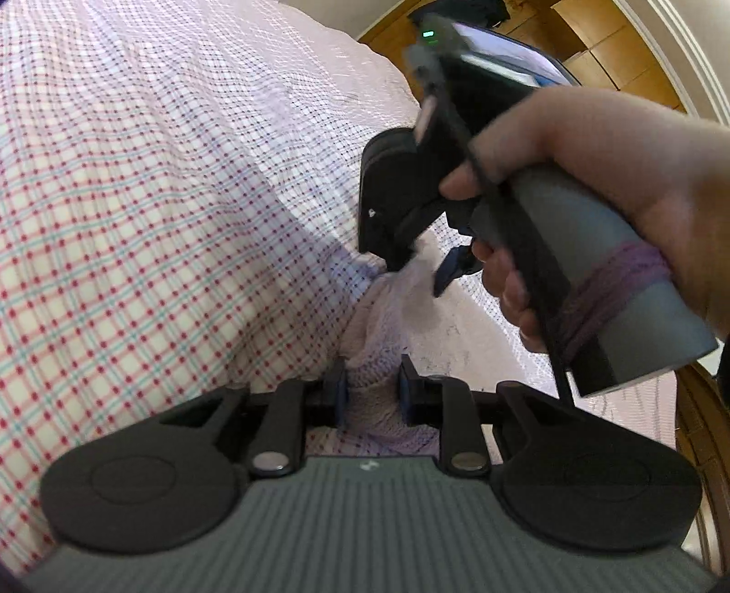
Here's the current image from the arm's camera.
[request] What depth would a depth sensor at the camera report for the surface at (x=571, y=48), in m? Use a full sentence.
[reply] The surface at (x=571, y=48) lies at roughly 2.24 m from the camera.
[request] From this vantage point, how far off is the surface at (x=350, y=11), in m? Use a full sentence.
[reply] In this image, the depth of the surface at (x=350, y=11) is roughly 2.52 m.
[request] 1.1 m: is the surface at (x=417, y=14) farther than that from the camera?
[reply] Yes.
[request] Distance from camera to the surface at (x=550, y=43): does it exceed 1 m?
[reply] Yes.
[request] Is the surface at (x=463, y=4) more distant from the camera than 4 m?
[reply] No.
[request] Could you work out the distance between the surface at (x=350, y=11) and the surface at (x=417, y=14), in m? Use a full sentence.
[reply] Taking depth into account, the surface at (x=350, y=11) and the surface at (x=417, y=14) are 0.73 m apart.
